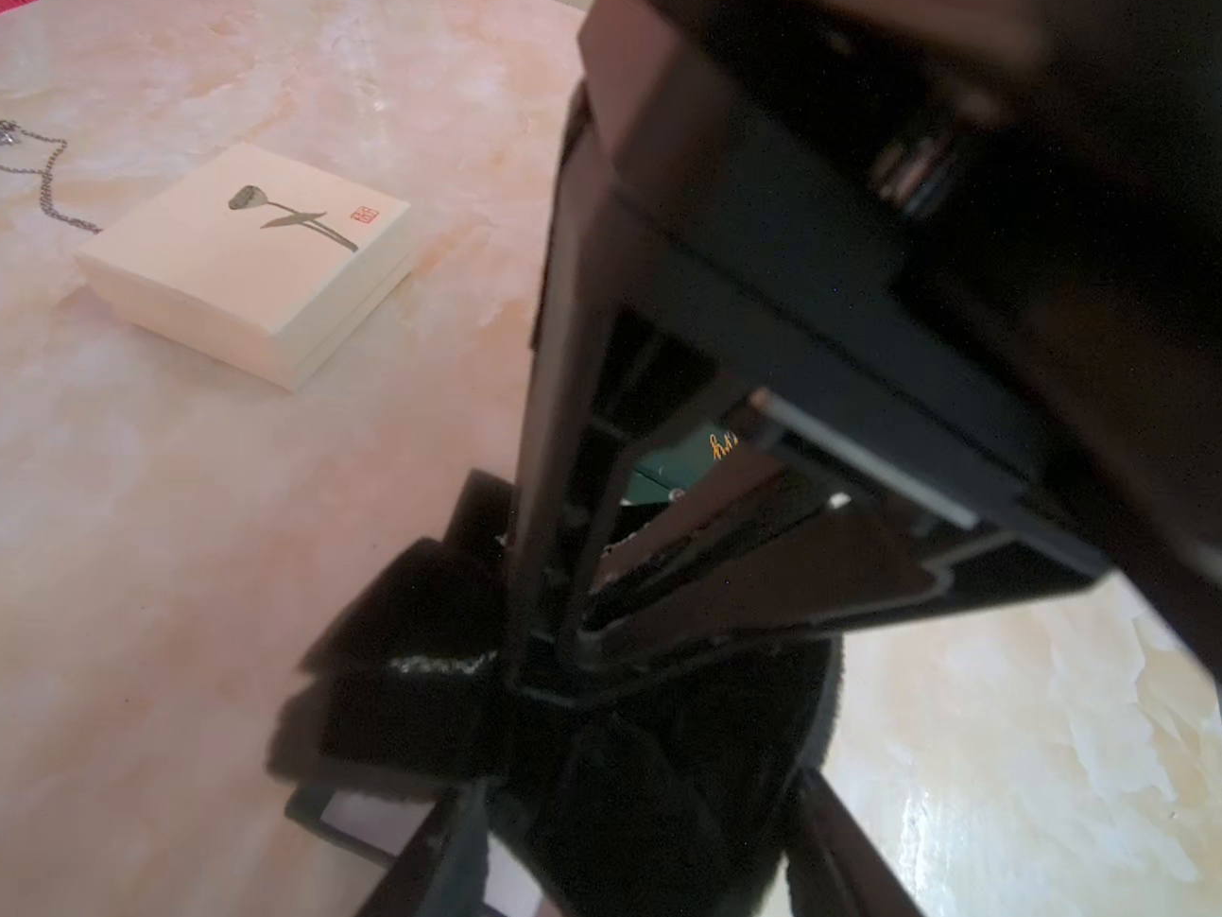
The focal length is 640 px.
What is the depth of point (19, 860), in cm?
16.1
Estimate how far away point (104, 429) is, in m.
0.235
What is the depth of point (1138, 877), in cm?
19.1
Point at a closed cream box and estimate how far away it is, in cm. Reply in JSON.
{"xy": [248, 260], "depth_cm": 24.6}
